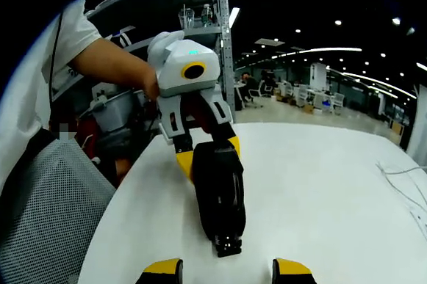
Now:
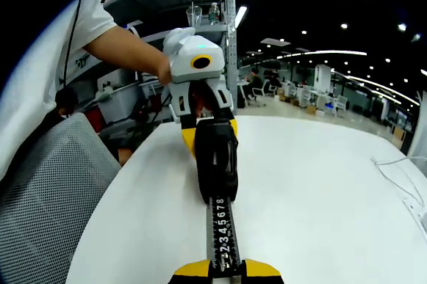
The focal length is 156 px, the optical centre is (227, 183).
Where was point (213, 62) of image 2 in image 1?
[207, 70]
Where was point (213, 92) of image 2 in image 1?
[209, 104]
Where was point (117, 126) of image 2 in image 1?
[114, 136]
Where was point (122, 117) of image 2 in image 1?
[118, 125]
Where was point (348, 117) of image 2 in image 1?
[345, 113]
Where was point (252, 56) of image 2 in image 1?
[247, 58]
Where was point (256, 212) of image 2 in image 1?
[264, 244]
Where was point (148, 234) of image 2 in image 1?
hidden
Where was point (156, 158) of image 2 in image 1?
[152, 179]
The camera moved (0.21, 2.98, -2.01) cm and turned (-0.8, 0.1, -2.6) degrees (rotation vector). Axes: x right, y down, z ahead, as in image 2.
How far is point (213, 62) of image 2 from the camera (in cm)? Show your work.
Match in image 1: (207, 70)
Lens distortion: too large to triangulate
Depth by eye ≈ 15.7 cm
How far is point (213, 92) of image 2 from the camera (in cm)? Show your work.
Match in image 1: (209, 104)
Lens distortion: too large to triangulate
Depth by eye ≈ 21.1 cm
